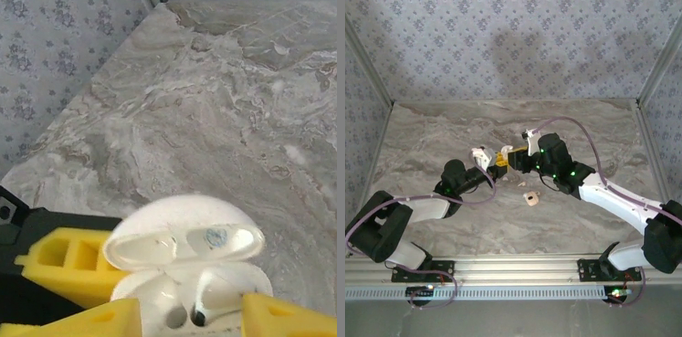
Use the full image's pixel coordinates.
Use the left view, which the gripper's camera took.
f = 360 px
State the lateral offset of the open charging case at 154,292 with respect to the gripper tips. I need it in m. Maybe 0.011 m to the left.
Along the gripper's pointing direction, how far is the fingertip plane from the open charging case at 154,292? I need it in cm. 1.1 cm ahead.
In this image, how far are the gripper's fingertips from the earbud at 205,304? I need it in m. Approximately 0.004 m.
